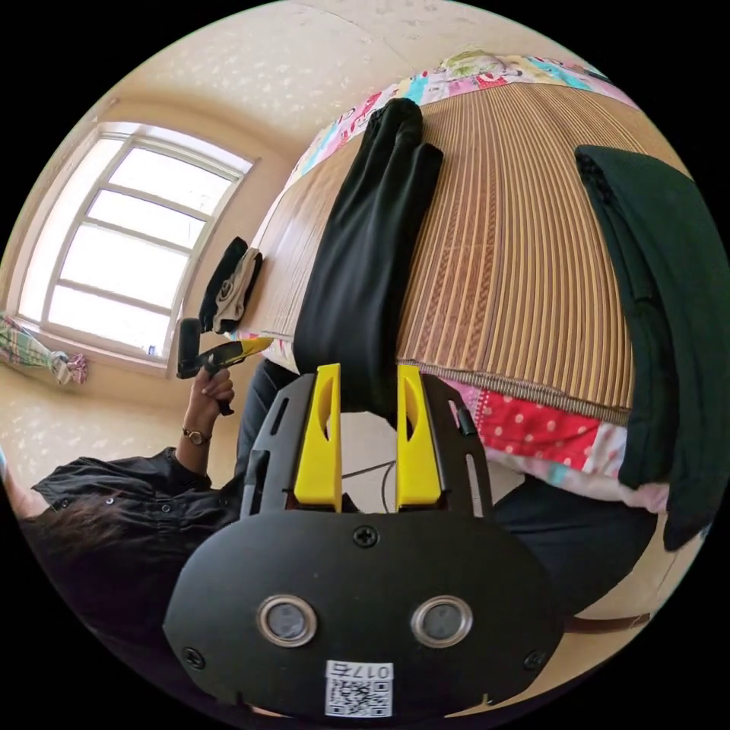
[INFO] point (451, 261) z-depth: 21.8 centimeters
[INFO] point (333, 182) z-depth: 49.4 centimeters
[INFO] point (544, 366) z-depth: 14.6 centimeters
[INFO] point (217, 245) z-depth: 118.2 centimeters
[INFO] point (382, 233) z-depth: 25.9 centimeters
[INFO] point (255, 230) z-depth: 132.3 centimeters
